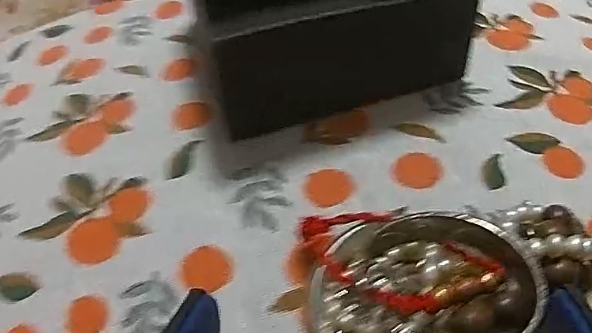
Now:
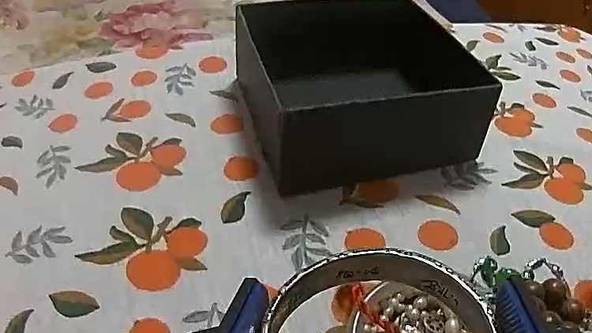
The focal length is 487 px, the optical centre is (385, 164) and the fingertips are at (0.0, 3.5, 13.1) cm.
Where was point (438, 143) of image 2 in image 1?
[413, 61]
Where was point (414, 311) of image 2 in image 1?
[386, 263]
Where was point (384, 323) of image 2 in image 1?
[348, 278]
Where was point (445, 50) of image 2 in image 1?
out of view
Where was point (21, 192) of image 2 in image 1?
out of view
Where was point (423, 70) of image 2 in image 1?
out of view
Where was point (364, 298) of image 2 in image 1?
[325, 252]
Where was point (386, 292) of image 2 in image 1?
[352, 243]
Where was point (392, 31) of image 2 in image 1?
out of view
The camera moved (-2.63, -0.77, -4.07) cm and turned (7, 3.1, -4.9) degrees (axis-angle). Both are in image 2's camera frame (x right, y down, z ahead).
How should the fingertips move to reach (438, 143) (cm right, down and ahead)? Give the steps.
Match in image 1: (413, 61)
Lens distortion: small
Without the rotation = (413, 61) rotated by (-7, -3.1, 4.9) degrees = (392, 124)
Shift in x = 392 - 438 = -46 px
Pixels from centre = 392 - 385 = 7 px
Depth = (focal length * move right - pixels from centre * move ahead) / shift = (487 * (-2.63) - 7 * (-4.07)) / (-46) = (-1280.81 - (-28.49)) / (-46) = -1252.32 / (-46) = 27.2 cm
Right of the camera = (x - centre x) * depth / focal length = (438 - 385) * 27.2 / 487 = 3.0 cm
Down from the camera = (y - centre y) * depth / focal length = (143 - 164) * 27.2 / 487 = -1.2 cm
From the fingertips = (right, down, depth) - fingertips = (3.0, -1.2, 27.2) - (0.0, 3.5, 13.1) = (3.0, -4.7, 14.1) cm
Would closing now pinch that exact spot? no
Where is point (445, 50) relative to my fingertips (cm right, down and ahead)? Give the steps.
Match in image 1: out of view, so can't triangulate
Depth: about 31.2 cm
Right of the camera: about 4.0 cm
Down from the camera: about -7.5 cm
From the fingertips = (right, down, depth) - fingertips = (4.0, -7.5, 31.2) - (0.0, 3.5, 13.1) = (4.0, -11.0, 18.1) cm
Would closing now pinch that exact spot? no
